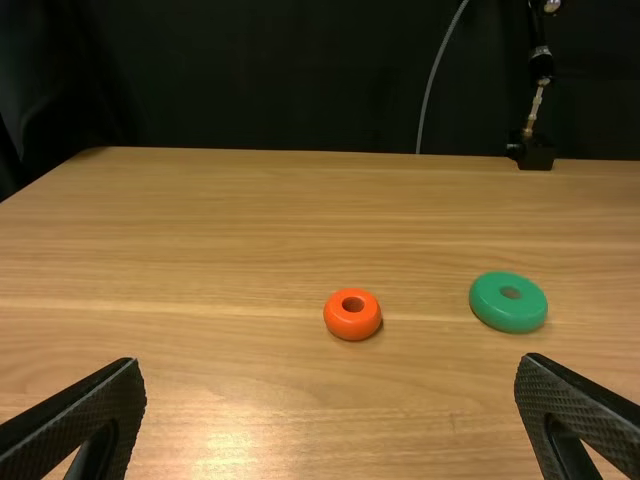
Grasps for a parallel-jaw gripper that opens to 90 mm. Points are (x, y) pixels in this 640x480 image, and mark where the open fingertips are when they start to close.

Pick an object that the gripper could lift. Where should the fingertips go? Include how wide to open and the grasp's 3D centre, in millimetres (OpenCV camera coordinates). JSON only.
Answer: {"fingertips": [[456, 289], [558, 326]], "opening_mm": 79, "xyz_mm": [146, 56, 314]}

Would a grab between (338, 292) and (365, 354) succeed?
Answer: Yes

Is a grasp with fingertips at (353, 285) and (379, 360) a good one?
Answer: Yes

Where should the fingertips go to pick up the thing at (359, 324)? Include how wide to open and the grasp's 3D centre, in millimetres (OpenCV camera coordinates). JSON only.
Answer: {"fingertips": [[310, 317], [393, 324]], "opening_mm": 63, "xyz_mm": [22, 64, 300]}

